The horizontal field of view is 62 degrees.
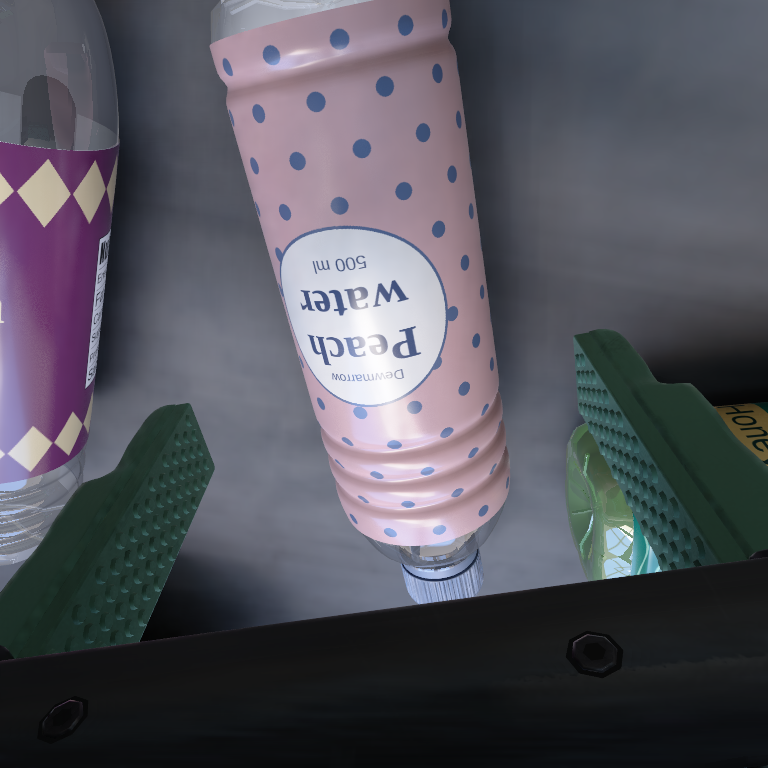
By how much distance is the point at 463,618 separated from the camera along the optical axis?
0.062 meters

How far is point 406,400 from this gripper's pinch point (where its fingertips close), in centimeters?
2.8

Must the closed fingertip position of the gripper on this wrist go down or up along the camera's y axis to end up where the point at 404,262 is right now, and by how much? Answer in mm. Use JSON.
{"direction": "up", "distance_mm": 36}

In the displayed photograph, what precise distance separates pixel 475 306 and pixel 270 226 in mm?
61

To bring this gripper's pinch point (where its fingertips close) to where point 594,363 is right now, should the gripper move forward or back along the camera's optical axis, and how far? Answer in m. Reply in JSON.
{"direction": "back", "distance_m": 0.024}

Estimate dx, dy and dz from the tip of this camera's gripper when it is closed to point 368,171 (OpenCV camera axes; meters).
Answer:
(-0.004, -0.056, -0.001)

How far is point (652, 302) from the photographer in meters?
0.230

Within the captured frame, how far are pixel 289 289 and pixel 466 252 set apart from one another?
0.165 feet

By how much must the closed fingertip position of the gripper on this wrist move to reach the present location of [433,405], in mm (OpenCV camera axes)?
(14, 1, 30)

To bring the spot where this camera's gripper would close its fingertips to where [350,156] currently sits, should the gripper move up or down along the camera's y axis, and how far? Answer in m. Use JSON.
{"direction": "up", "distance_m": 0.059}

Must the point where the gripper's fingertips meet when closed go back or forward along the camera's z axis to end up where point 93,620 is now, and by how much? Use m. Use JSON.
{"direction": "back", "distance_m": 0.051}

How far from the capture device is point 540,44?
0.193m

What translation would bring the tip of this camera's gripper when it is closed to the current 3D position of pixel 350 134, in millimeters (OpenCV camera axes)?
(-8, -63, -4)

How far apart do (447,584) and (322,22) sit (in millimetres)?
184

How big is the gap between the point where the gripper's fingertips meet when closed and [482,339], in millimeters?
49

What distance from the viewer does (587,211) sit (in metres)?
0.216

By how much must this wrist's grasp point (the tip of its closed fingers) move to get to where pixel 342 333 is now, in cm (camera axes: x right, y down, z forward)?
(-1.1, -1.9, 2.1)

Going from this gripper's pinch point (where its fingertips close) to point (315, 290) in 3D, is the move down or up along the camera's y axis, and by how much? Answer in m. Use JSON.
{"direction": "up", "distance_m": 0.030}

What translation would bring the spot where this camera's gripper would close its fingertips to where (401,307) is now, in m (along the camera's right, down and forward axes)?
(0.005, -0.025, 0.015)

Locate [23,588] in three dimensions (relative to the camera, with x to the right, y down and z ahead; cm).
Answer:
(-5.7, 3.2, 10.0)
